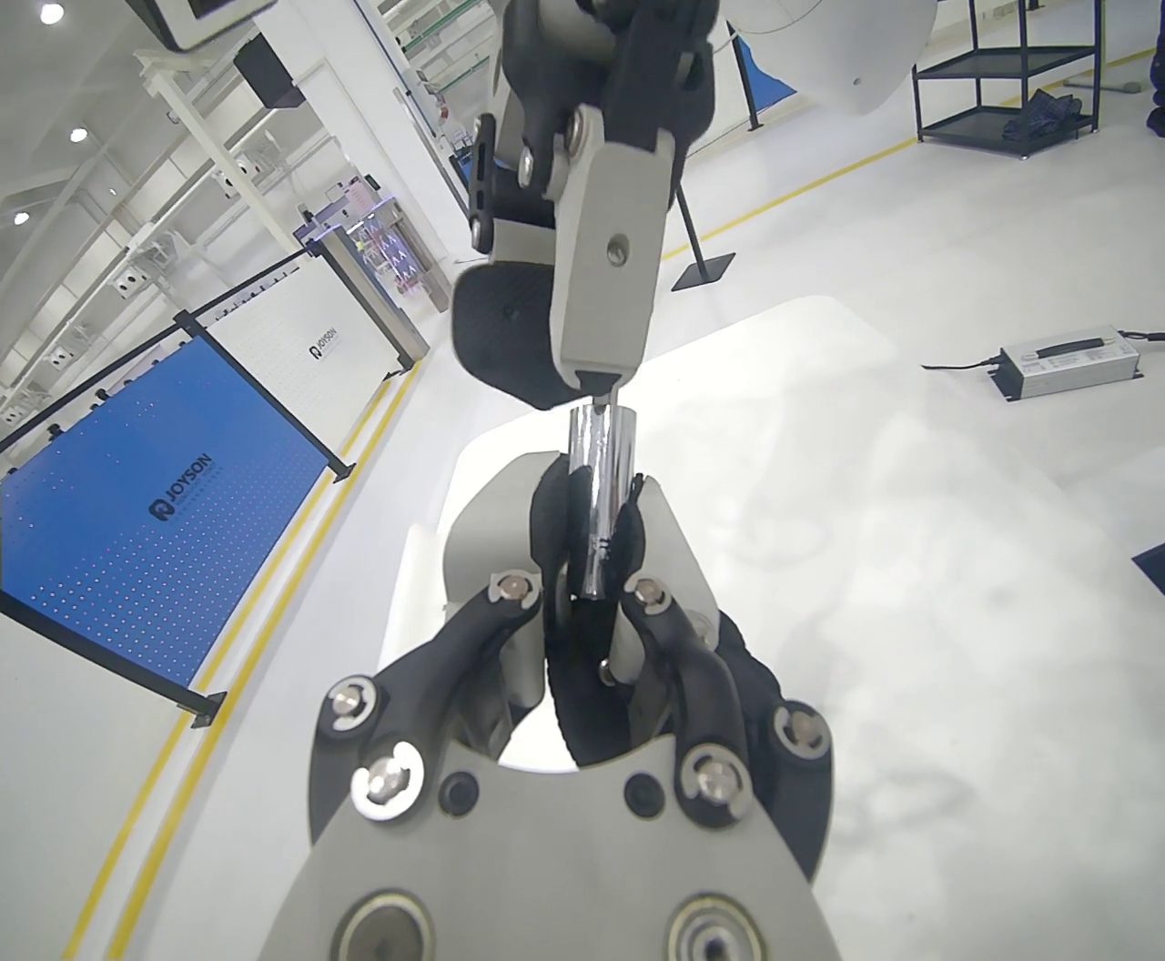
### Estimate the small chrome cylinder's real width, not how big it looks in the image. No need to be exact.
The small chrome cylinder: about 15 millimeters.

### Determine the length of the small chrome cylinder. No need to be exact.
Around 51 millimeters, longest side.

